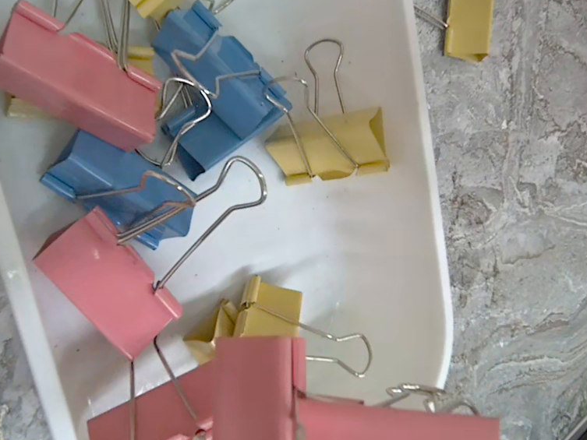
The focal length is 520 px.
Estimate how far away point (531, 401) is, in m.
0.388
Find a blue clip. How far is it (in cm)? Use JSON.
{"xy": [96, 168], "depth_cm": 17.9}
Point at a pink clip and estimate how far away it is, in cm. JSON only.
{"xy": [59, 71], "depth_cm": 16.5}
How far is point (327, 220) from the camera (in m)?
0.263
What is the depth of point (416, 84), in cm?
20.8
